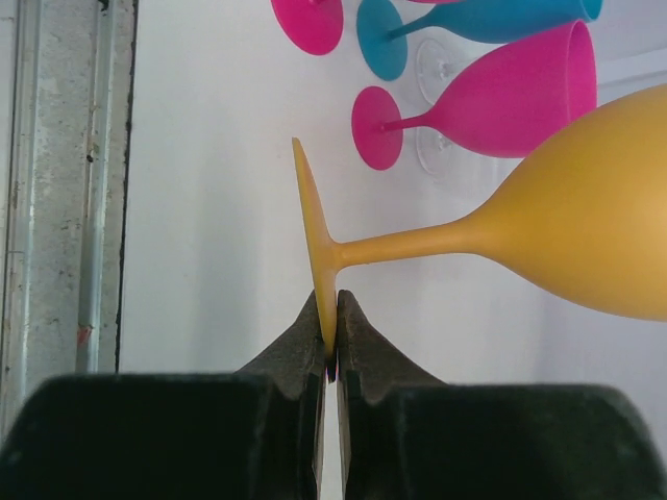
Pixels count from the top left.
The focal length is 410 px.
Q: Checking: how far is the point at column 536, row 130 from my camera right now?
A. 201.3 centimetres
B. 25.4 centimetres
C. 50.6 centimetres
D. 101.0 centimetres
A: B. 25.4 centimetres
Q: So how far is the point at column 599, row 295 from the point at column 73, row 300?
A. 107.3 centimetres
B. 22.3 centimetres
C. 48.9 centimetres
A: B. 22.3 centimetres
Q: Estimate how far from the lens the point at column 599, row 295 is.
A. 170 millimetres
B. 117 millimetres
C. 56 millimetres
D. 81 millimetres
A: B. 117 millimetres
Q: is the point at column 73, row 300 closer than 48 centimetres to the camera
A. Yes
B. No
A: A. Yes
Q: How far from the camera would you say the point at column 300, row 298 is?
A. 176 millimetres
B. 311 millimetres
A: B. 311 millimetres
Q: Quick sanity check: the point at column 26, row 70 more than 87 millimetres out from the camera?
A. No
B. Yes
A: B. Yes
